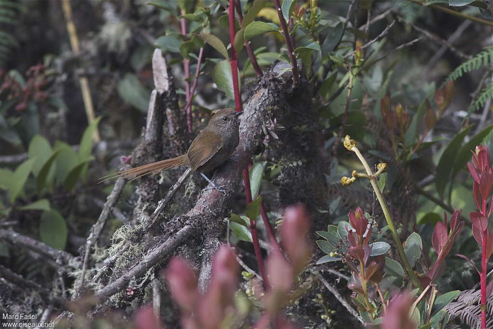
Question: Seen from the camera, which is farther off, the red stem at <186, 73> or the green stem at <388, 220>?
Answer: The red stem

Question: how wide would u say the red stem at <186, 73> is
Give it in millimeters.
Answer: Approx. 6 millimetres

Question: what length is the green leaf at <448, 160>
Give it in millimeters.
Answer: Approx. 92 millimetres

